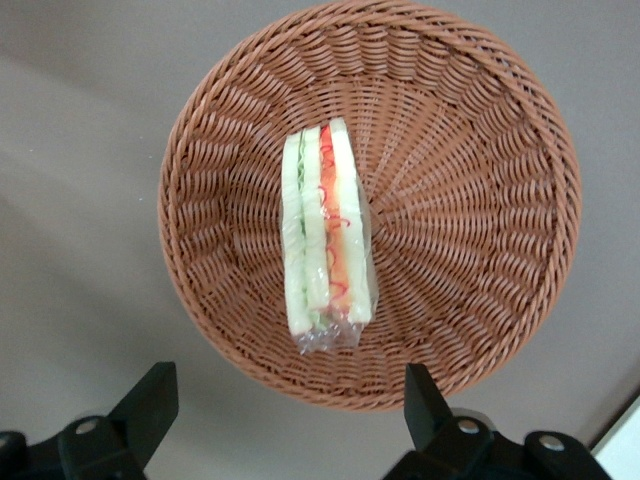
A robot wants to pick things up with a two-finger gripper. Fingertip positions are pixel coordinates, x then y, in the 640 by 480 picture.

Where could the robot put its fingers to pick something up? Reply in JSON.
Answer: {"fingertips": [[266, 288], [395, 259]]}

